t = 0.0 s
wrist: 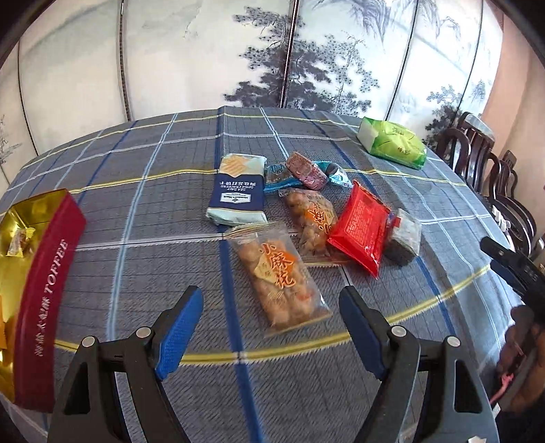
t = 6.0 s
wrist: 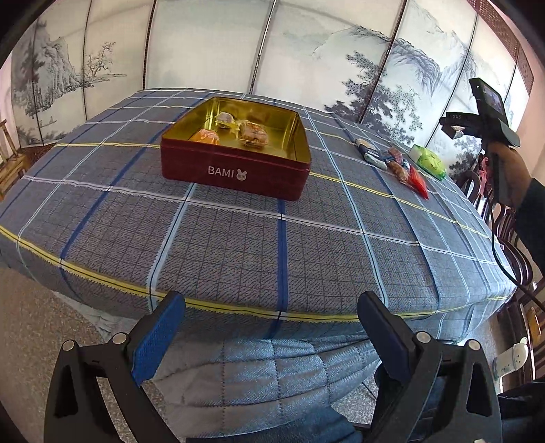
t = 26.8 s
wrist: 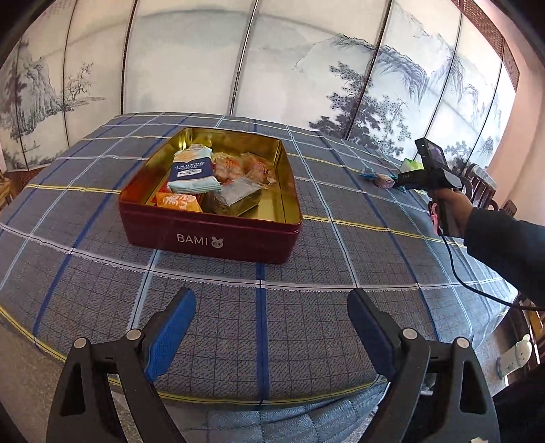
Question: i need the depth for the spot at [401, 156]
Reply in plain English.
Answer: Around 96.0 cm.

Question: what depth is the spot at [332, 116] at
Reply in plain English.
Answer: 79.1 cm from the camera.

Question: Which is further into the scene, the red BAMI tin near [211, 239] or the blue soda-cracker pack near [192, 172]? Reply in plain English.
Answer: The blue soda-cracker pack is more distant.

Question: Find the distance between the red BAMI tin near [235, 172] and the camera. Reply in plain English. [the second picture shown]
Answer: Somewhere near 22.6 cm.

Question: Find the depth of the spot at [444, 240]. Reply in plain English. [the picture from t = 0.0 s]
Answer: Maybe 23.1 cm.

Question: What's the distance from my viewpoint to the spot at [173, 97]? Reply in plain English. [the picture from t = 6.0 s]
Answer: Its depth is about 49.4 cm.

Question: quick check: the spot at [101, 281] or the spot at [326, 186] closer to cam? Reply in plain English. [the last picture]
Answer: The nearer one is the spot at [101, 281].

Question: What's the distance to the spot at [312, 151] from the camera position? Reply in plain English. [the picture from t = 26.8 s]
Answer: Somewhere near 51.5 cm.

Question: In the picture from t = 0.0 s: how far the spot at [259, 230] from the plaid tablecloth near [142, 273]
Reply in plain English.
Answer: The distance is about 11.5 cm.

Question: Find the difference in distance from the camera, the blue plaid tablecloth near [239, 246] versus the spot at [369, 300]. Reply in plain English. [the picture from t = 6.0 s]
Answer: Depth difference is 9.6 cm.

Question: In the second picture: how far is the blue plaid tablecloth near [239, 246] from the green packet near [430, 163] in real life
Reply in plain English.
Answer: Straight line: 70.5 cm.

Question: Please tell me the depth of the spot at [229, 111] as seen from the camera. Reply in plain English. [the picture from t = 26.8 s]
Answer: The depth is 76.0 cm.

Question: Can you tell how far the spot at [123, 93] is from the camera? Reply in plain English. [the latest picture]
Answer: It's roughly 61.3 cm from the lens.

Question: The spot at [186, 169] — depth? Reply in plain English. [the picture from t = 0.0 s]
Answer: 26.7 cm or so.

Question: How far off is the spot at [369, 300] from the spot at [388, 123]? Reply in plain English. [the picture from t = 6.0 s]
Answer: Straight line: 105.4 cm.

